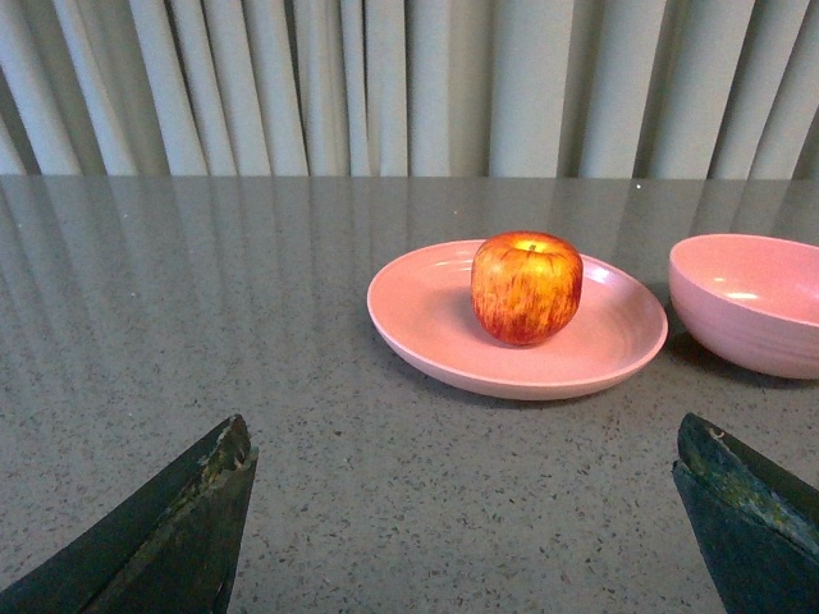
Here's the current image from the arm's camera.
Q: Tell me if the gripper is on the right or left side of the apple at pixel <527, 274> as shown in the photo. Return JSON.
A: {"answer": "left"}
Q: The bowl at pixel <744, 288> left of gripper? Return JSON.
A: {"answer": false}
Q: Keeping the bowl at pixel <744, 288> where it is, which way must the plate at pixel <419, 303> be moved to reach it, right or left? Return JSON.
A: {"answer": "right"}
